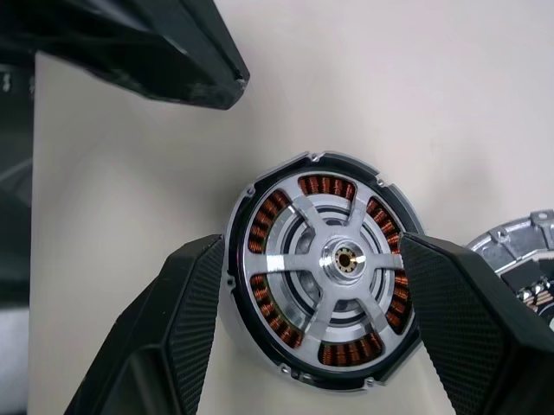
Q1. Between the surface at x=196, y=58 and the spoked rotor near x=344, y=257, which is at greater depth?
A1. The spoked rotor near x=344, y=257

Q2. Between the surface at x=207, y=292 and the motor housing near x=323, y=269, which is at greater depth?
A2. The motor housing near x=323, y=269

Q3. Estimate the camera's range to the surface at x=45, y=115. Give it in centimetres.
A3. 13.5 centimetres

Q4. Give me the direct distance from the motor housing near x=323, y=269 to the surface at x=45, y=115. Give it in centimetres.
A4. 12.5 centimetres

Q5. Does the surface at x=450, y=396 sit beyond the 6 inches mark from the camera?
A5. No

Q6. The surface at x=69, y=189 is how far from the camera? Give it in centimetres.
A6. 13.1 centimetres

